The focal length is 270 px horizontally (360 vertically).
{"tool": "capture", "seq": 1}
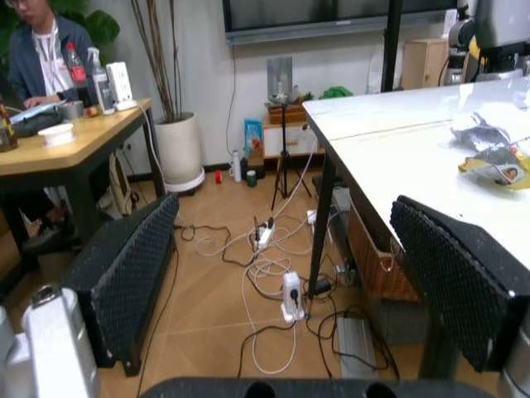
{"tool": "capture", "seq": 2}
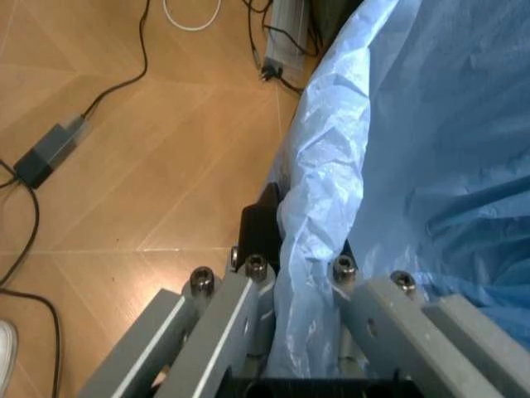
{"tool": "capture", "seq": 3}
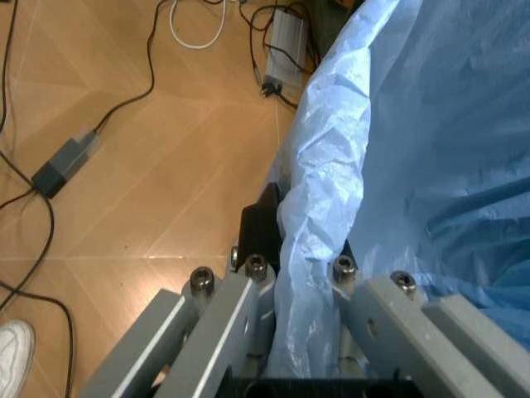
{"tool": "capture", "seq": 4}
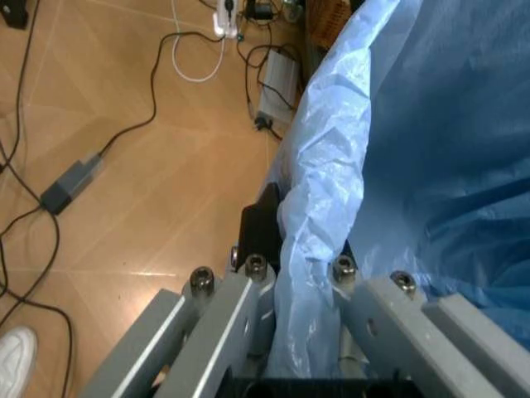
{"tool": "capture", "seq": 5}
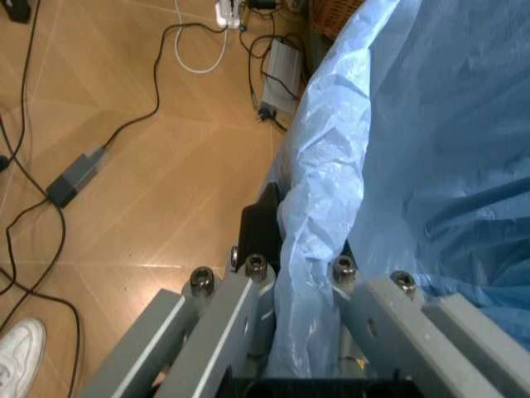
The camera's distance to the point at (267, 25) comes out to 47.5 inches.
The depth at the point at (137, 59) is 39.1 inches.
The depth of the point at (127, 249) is 31.3 inches.
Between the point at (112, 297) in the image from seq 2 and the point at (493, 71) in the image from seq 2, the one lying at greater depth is the point at (112, 297) in the image from seq 2.
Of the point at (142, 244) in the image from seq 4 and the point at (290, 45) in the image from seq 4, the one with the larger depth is the point at (290, 45) in the image from seq 4.
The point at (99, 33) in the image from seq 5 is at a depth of 38.8 inches.
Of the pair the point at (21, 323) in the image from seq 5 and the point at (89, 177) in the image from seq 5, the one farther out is the point at (89, 177) in the image from seq 5.
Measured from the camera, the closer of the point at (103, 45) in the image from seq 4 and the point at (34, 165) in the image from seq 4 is the point at (34, 165) in the image from seq 4.
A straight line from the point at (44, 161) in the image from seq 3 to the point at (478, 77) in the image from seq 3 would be 37.0 inches long.
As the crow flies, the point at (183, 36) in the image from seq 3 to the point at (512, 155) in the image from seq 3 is 39.5 inches.
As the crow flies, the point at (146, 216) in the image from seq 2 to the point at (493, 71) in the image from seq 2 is 27.9 inches.
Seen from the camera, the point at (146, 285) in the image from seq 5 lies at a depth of 30.7 inches.
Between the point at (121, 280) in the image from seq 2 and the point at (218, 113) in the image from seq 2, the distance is 17.5 inches.
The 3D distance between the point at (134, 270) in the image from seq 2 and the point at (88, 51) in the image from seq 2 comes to 20.8 inches.
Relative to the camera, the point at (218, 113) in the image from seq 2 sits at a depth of 33.0 inches.
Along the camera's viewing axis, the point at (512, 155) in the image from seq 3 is 6.7 inches out.
